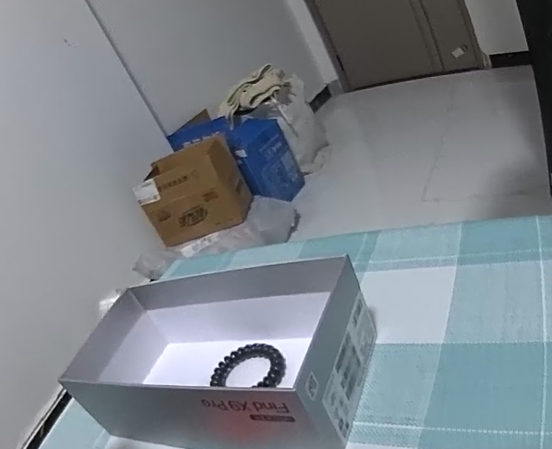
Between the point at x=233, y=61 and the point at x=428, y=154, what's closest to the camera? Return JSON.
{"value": "point at x=428, y=154"}

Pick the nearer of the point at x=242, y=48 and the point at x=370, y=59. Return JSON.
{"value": "point at x=242, y=48"}

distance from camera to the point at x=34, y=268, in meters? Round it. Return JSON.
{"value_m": 1.0}

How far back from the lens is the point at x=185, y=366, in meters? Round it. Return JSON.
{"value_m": 0.3}

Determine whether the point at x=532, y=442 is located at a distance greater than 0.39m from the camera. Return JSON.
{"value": false}

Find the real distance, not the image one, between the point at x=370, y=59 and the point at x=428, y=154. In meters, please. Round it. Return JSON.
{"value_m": 1.2}

